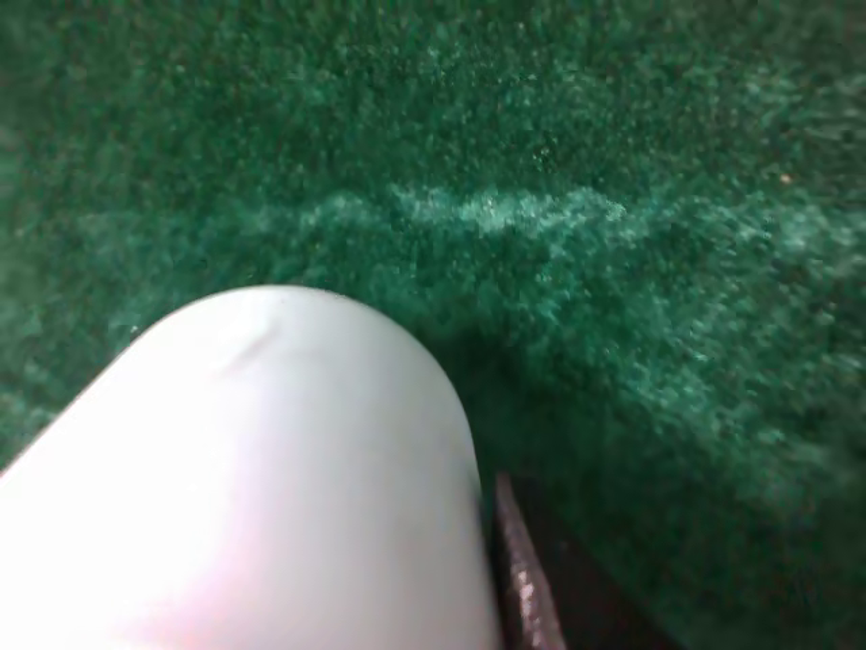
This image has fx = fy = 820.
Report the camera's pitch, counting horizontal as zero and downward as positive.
66 degrees
